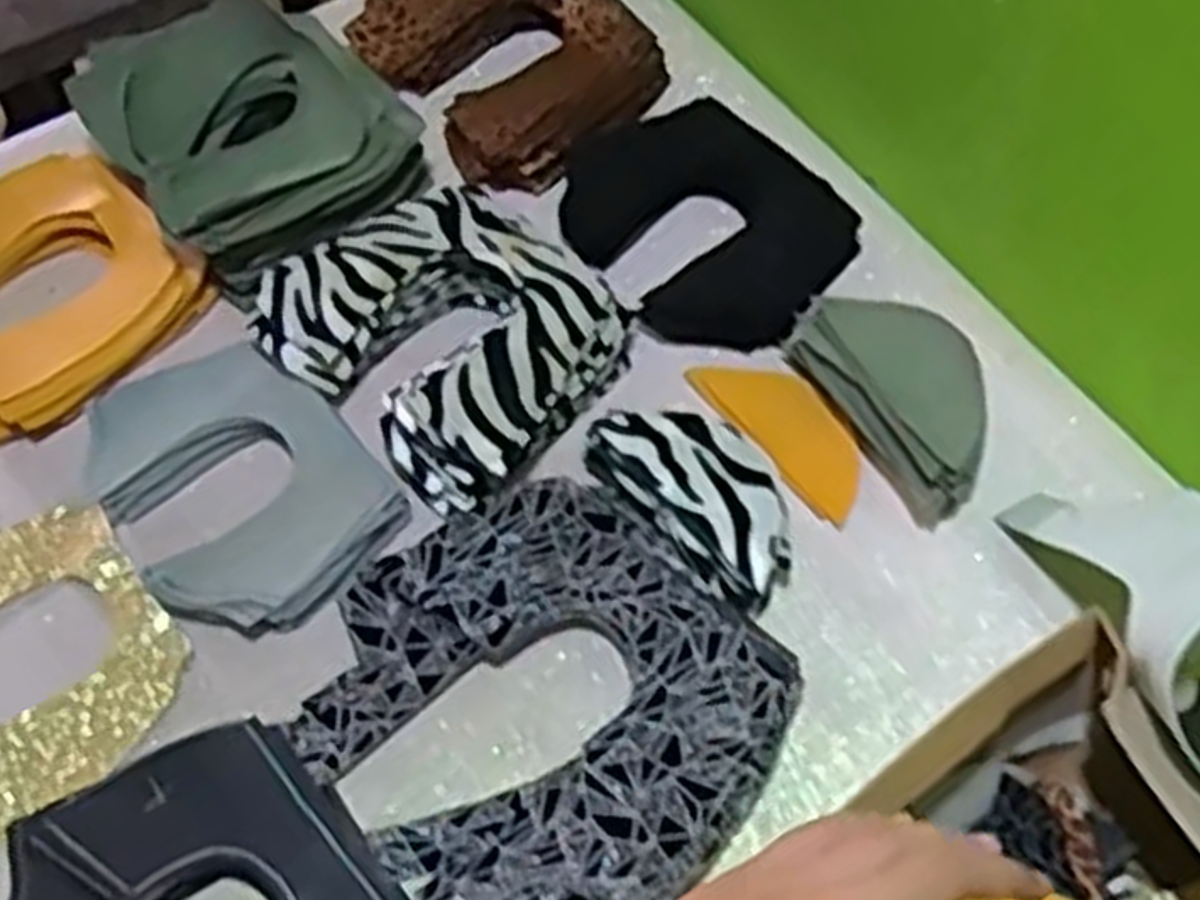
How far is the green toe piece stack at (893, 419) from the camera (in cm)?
66.5
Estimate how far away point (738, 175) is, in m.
0.726
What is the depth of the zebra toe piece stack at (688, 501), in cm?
64.6
